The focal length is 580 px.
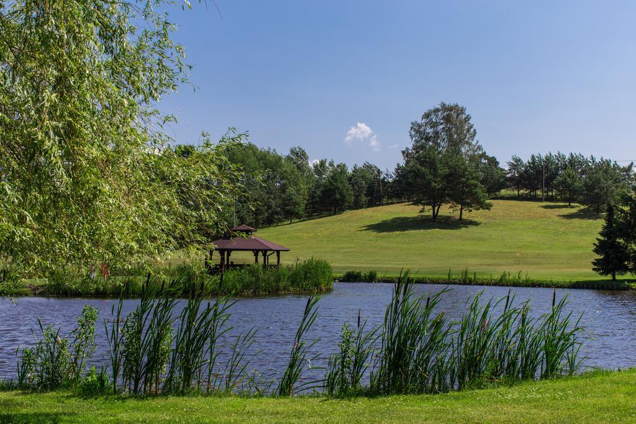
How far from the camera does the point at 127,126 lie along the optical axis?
8977 mm

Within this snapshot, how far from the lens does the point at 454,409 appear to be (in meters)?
7.65

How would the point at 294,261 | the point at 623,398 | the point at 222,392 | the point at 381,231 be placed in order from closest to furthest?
the point at 623,398
the point at 222,392
the point at 294,261
the point at 381,231

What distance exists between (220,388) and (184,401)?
167cm

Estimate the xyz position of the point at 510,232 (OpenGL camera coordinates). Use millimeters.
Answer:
(24100, -2561, -72000)

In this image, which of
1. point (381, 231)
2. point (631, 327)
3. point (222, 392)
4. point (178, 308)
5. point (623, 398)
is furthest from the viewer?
point (381, 231)

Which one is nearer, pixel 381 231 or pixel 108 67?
pixel 108 67

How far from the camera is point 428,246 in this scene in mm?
64688

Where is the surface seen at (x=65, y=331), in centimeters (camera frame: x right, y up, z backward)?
(-821, -388, -1873)

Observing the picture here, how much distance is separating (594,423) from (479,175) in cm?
7315

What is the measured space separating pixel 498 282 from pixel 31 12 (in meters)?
34.5

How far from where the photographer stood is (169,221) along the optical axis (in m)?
9.82

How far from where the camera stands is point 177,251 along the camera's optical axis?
34.5 feet

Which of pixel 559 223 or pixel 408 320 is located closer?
pixel 408 320

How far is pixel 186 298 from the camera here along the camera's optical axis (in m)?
31.0

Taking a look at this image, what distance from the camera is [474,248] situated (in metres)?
63.0

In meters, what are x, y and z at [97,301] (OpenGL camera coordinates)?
(-10.93, -4.44, -28.59)

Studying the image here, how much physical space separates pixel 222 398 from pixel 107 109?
4675mm

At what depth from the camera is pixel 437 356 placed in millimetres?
9430

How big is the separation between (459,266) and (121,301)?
43761 mm

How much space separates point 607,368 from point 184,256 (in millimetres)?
9721

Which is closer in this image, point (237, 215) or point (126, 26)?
point (126, 26)

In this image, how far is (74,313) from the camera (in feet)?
78.9
